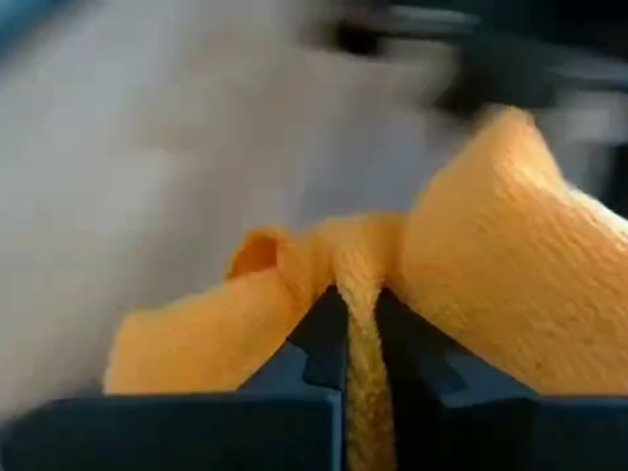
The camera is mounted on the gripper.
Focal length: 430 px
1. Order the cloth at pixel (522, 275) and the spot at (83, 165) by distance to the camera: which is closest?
The cloth at pixel (522, 275) is nearer.
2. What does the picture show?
A dark gripper pinches a soft orange cloth in front of a very blurry background.
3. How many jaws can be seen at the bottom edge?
Two jaws
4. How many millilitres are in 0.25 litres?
250 millilitres
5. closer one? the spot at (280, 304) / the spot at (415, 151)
The spot at (280, 304).
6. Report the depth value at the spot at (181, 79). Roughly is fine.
Close to 8 inches.
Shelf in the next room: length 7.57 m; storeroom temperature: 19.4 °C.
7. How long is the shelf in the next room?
7.57 m
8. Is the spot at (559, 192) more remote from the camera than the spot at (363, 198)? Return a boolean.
false
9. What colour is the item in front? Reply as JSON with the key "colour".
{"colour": "orange"}
